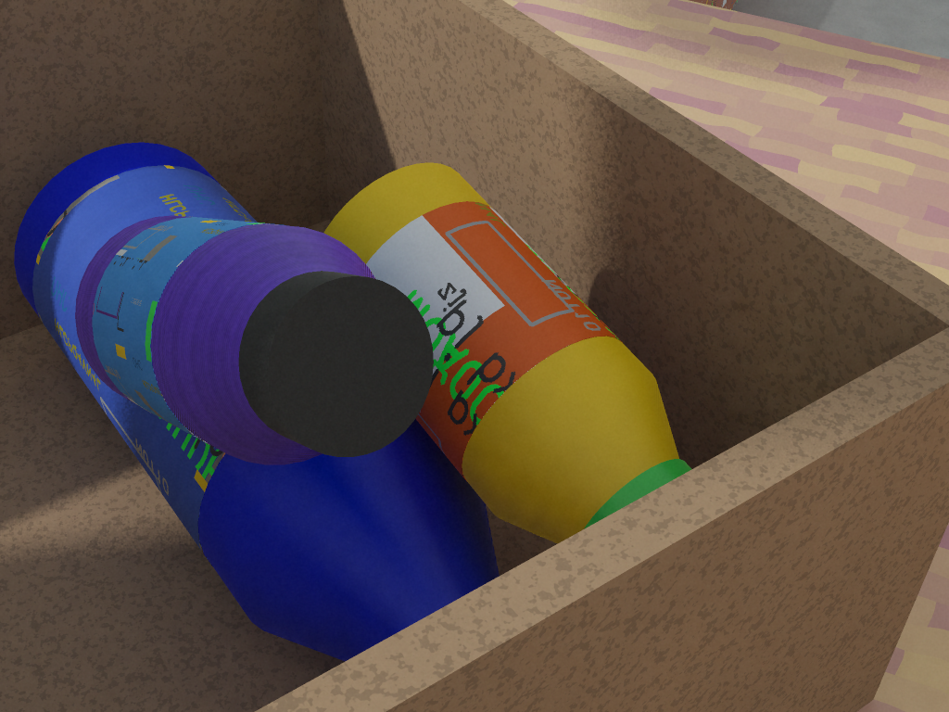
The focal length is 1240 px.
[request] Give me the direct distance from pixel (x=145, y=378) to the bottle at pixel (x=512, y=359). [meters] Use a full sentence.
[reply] The vector from pixel (x=145, y=378) to the bottle at pixel (x=512, y=359) has a length of 0.073 m.
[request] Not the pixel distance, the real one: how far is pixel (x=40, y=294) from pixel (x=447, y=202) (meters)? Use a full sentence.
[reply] The estimated distance from pixel (x=447, y=202) to pixel (x=40, y=294) is 0.139 m.
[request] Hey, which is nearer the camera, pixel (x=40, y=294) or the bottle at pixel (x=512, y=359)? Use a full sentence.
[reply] Between pixel (x=40, y=294) and the bottle at pixel (x=512, y=359), the one that comes first in depth is the bottle at pixel (x=512, y=359).
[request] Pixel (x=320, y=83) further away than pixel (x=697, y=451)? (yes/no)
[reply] Yes.
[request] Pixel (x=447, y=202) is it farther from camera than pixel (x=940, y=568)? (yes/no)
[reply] No.
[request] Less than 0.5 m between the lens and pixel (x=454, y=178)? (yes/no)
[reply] Yes.
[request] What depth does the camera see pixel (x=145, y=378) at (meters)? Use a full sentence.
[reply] Looking through the camera, pixel (x=145, y=378) is about 0.233 m away.
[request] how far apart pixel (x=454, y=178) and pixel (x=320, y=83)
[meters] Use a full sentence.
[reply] From pixel (x=454, y=178) to pixel (x=320, y=83) it is 0.146 m.
